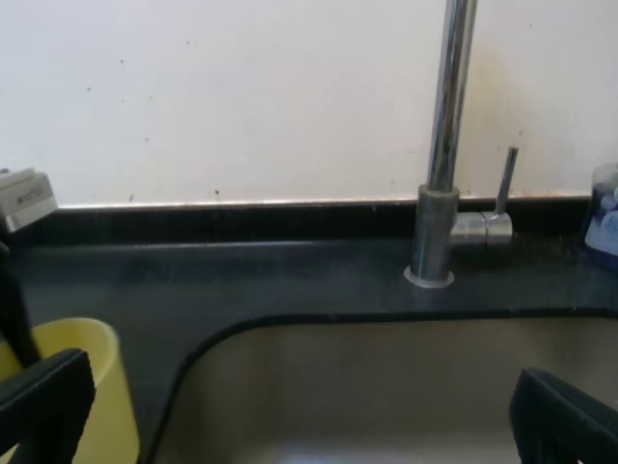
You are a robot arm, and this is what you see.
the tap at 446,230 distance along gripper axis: 27.7 centimetres.
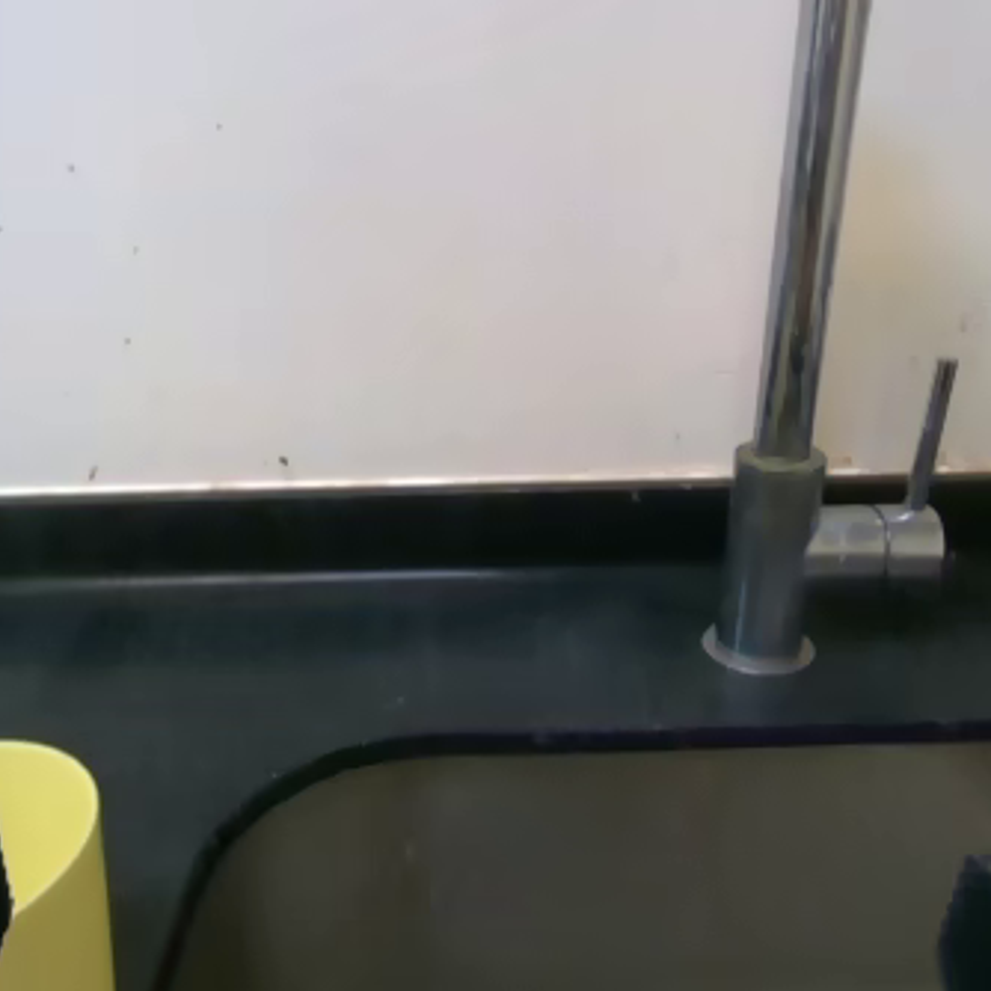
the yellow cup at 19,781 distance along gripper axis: 12.4 centimetres.
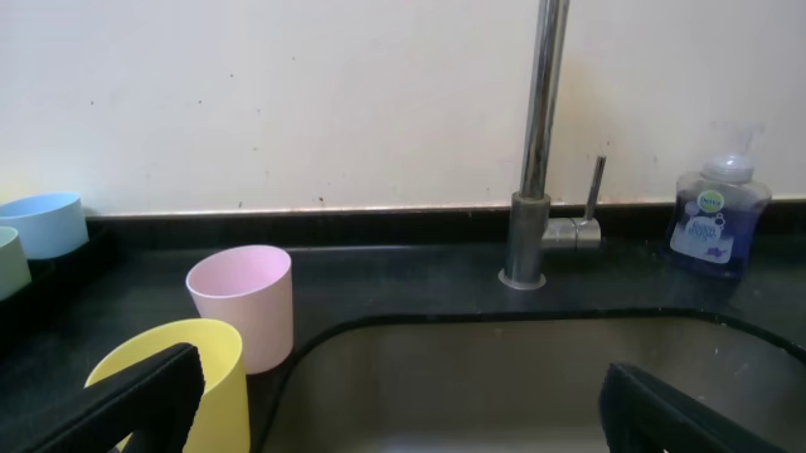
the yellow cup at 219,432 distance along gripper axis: 6.4 centimetres.
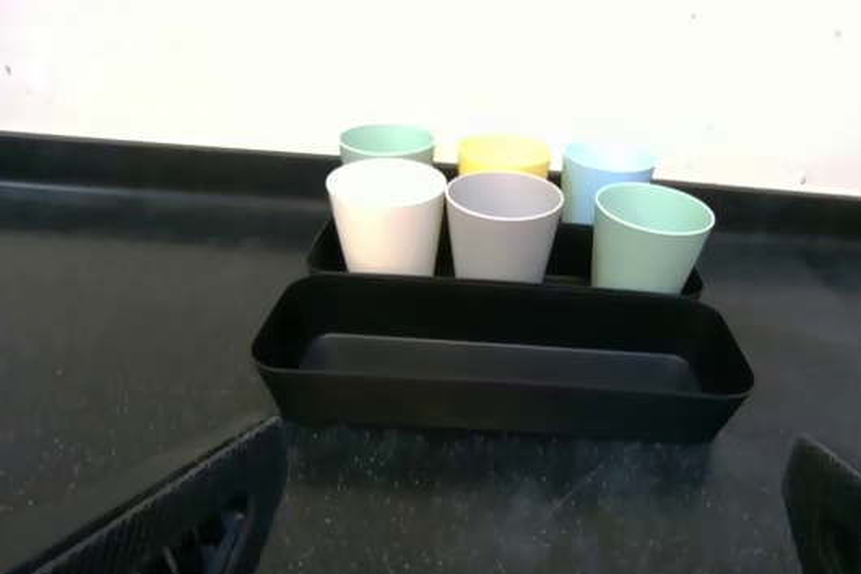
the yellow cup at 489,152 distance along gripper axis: 37.7 centimetres.
